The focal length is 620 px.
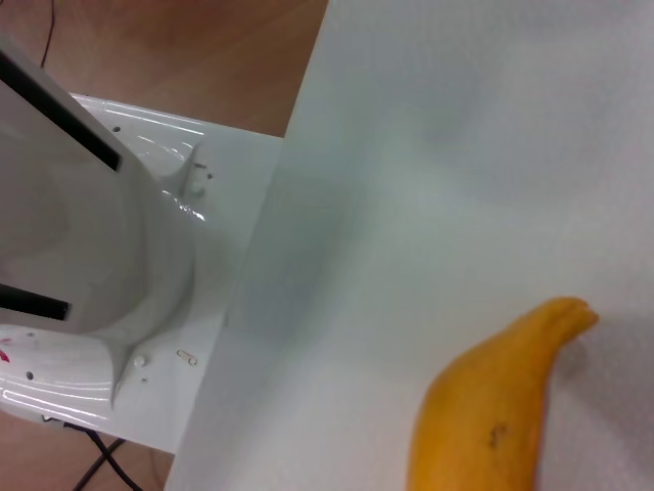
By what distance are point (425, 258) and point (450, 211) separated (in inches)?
0.76

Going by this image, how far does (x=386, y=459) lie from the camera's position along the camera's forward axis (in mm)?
208

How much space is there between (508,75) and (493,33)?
0.057 ft

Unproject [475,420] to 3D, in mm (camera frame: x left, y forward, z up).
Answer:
(-39, 173, -48)

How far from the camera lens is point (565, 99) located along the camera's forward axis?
22.5cm

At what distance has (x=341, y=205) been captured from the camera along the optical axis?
0.225 meters

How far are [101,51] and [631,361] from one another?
2.784ft

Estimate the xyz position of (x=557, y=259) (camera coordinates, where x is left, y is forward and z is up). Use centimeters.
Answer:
(-7.7, 21.5, -0.4)

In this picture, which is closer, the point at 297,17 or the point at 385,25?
the point at 385,25

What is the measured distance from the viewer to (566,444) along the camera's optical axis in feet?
0.672

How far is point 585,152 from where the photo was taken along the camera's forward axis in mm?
221

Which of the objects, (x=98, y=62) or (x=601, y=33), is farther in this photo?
(x=98, y=62)

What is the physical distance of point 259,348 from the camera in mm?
218

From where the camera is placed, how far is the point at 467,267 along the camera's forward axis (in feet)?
0.714

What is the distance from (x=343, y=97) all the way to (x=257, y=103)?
0.641 metres

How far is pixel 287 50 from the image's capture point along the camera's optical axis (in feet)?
2.836

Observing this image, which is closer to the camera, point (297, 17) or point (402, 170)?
point (402, 170)
